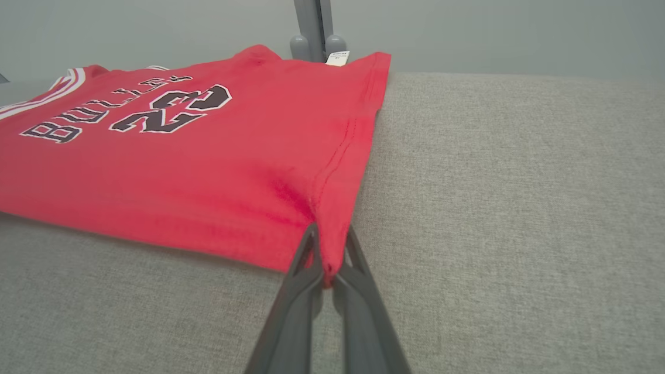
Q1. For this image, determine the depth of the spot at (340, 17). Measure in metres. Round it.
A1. 0.54 metres

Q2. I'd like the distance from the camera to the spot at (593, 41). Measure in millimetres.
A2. 484 millimetres

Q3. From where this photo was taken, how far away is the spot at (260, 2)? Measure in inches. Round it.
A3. 21 inches

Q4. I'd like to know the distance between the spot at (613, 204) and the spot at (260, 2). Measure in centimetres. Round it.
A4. 59 centimetres

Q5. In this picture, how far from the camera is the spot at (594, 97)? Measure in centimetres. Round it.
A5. 24 centimetres

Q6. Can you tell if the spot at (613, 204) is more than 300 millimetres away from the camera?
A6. No

